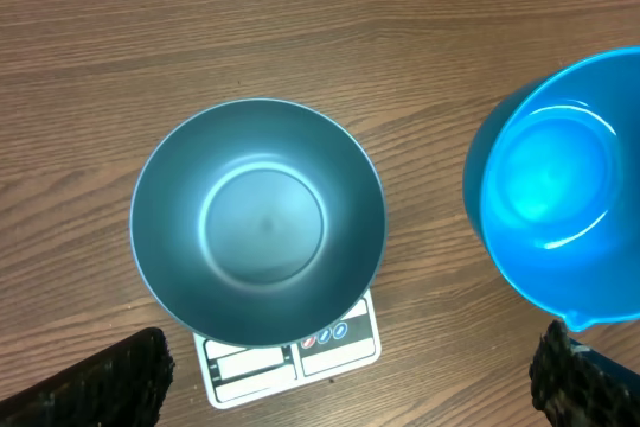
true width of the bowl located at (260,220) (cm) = 17
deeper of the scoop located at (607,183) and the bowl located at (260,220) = bowl
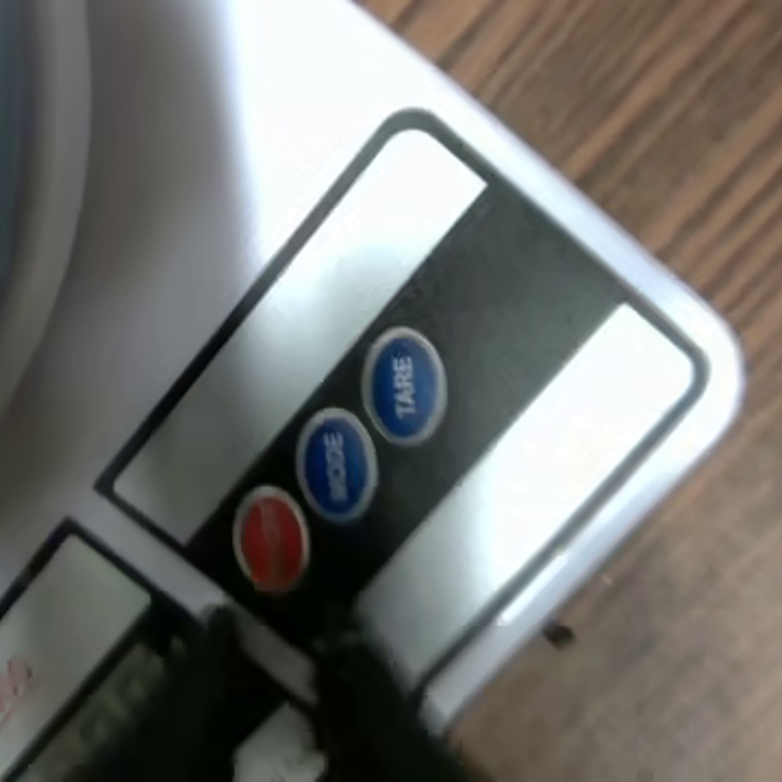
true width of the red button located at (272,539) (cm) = 1
